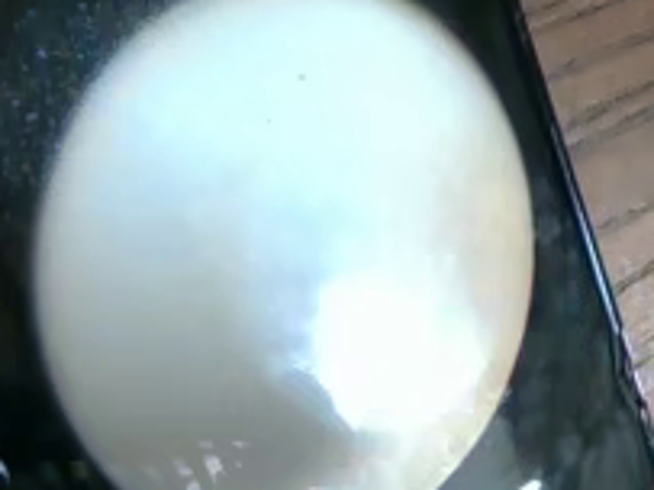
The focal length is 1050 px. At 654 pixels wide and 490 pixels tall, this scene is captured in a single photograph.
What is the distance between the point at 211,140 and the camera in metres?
0.09

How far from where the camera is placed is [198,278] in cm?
9.2

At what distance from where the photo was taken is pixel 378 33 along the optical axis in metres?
0.10

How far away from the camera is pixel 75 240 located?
0.286ft

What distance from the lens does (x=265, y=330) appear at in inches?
3.76

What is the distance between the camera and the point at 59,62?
85 millimetres

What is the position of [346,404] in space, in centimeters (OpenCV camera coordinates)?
(0.2, 1.5, 10.0)

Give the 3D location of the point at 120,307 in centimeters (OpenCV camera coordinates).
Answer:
(-1.6, 0.5, 8.9)

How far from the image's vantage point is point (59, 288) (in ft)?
0.28

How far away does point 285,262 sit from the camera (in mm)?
96

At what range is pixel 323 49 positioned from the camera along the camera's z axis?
0.10 metres
